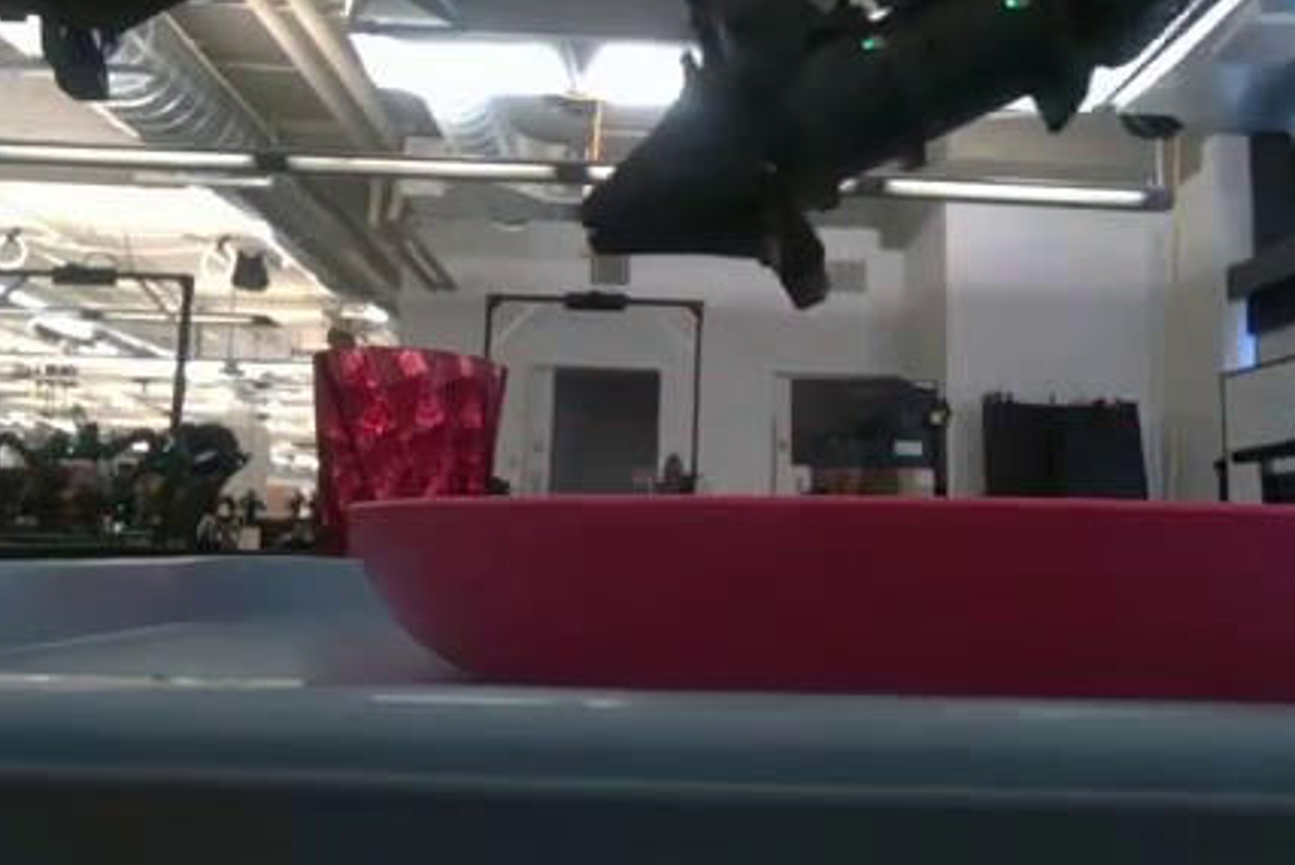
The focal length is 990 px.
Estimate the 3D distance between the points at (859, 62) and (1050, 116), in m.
0.093
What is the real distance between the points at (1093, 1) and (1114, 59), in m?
0.045
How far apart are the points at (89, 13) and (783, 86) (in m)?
0.301
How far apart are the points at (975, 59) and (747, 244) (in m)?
0.117
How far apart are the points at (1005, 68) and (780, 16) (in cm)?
12.1
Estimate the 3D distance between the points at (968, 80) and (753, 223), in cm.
10.4
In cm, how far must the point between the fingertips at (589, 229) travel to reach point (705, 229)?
5.0
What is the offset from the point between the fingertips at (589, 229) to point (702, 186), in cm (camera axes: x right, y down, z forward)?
4.8, -1.1, -2.9
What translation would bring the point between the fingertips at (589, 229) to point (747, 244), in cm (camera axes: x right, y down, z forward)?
6.9, 0.5, 0.6
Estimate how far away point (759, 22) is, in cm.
33.4
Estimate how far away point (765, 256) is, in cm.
44.1
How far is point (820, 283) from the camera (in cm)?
47.2
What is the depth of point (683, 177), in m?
0.396
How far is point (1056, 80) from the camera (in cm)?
40.9
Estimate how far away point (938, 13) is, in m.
0.399
